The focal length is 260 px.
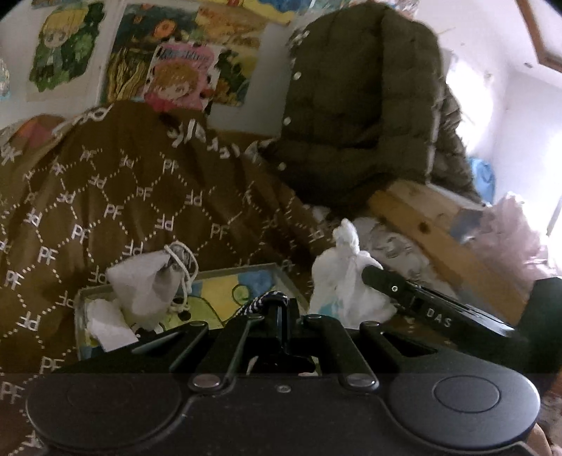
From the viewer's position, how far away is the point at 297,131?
70.1 centimetres

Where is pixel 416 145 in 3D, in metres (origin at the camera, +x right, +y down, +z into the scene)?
(0.293, -0.220, 0.508)

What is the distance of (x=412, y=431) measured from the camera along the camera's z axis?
0.128 ft

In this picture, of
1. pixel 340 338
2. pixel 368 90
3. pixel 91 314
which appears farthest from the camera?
pixel 368 90

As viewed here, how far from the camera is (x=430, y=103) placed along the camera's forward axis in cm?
48.3

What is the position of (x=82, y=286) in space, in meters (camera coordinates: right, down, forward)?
(-0.309, 0.064, 0.311)

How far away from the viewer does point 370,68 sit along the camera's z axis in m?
0.550

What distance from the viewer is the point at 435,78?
0.475 meters

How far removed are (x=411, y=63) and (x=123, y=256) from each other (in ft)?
2.437

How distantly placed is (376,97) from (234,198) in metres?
0.459

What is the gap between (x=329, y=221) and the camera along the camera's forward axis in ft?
2.240

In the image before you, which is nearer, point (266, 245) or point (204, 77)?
point (266, 245)

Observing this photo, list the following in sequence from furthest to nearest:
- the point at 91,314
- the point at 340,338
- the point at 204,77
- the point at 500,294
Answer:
the point at 204,77 > the point at 500,294 > the point at 91,314 > the point at 340,338

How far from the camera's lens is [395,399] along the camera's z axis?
5.0 centimetres

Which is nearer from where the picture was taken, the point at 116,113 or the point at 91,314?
the point at 91,314

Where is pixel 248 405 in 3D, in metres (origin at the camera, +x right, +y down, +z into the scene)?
(-0.008, 0.036, 0.051)

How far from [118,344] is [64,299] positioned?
0.372 feet

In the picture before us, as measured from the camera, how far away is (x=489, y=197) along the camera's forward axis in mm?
1909

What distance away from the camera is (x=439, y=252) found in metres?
0.516

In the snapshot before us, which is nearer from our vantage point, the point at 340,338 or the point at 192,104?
the point at 340,338

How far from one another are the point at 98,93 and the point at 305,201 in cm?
78.6

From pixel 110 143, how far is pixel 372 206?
0.645 metres

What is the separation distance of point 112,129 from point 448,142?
88.2 cm
